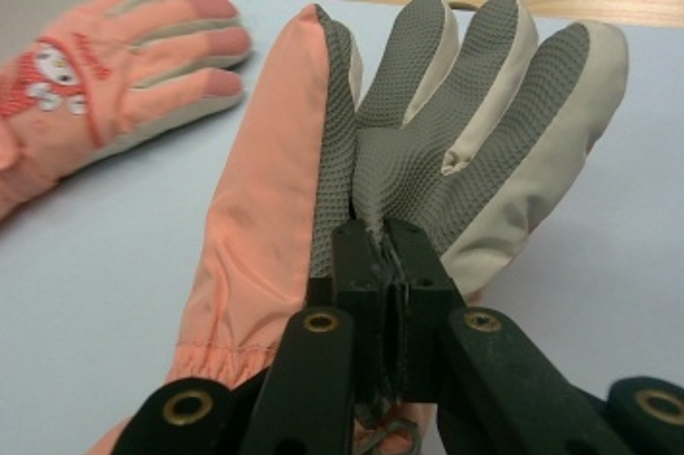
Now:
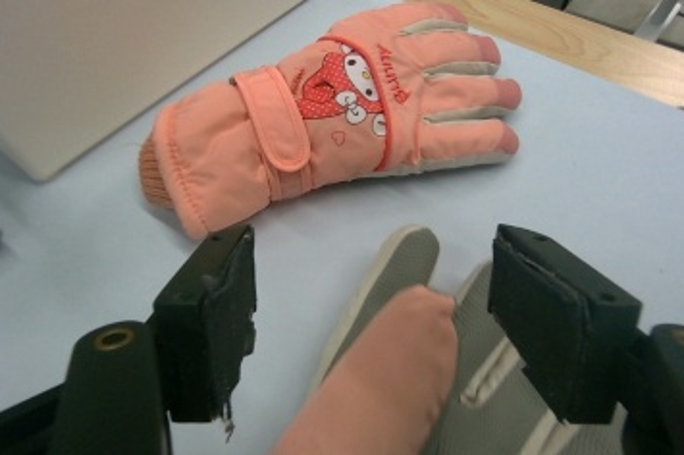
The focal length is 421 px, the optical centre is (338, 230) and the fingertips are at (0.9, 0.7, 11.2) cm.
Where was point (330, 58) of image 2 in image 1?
[24, 58]
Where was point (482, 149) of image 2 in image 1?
[188, 99]
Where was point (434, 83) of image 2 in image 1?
[143, 53]
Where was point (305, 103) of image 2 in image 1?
[4, 104]
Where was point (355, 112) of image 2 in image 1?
[48, 100]
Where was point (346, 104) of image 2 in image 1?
[38, 94]
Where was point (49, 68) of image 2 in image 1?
out of view
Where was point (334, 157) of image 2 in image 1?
[43, 145]
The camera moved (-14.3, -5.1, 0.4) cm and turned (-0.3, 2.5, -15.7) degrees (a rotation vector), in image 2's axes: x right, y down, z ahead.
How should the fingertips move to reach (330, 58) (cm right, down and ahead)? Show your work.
Same point in image 1: (24, 58)
Lens distortion: small
With the camera's turn undone = (24, 58) rotated by (0.3, -2.5, 15.7) degrees = (55, -34)
Shift in x = 55 − 330 = -275 px
Pixels from centre = 55 − 338 = -283 px
Depth = (focal length × move right − pixels from centre × move ahead) / shift = (421 × (-14.3) − (-283) × 0.4) / (-275) = (-6020.3 − (-113.2)) / (-275) = -5907.1 / (-275) = 21.5 cm
Right of the camera = (x − centre x) × depth / focal length = (330 − 338) × 21.5 / 421 = -0.4 cm
Down from the camera = (y − centre y) × depth / focal length = (58 − 230) × 21.5 / 421 = -8.8 cm
From the fingertips = (right, down, depth) − fingertips = (-0.4, -8.8, 21.5) − (0.9, 0.7, 11.2) = (-1.3, -9.5, 10.3) cm
If I closed now, would that point be between the fingertips? no
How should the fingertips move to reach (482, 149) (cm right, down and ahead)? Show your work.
Same point in image 1: (188, 99)
Lens distortion: small
With the camera's turn undone = (188, 99) rotated by (0.3, -2.5, 15.7) degrees = (209, 56)
Shift in x = 209 − 482 = -273 px
Pixels from centre = 209 − 338 = -129 px
Depth = (focal length × move right − pixels from centre × move ahead) / shift = (421 × (-14.3) − (-129) × 0.4) / (-273) = (-6020.3 − (-51.6)) / (-273) = -5968.7 / (-273) = 21.9 cm
Right of the camera = (x − centre x) × depth / focal length = (482 − 338) × 21.9 / 421 = 7.5 cm
Down from the camera = (y − centre y) × depth / focal length = (149 − 230) × 21.9 / 421 = -4.2 cm
From the fingertips = (right, down, depth) − fingertips = (7.5, -4.2, 21.9) − (0.9, 0.7, 11.2) = (6.6, -4.9, 10.7) cm
If I closed now, would that point be between the fingertips? no
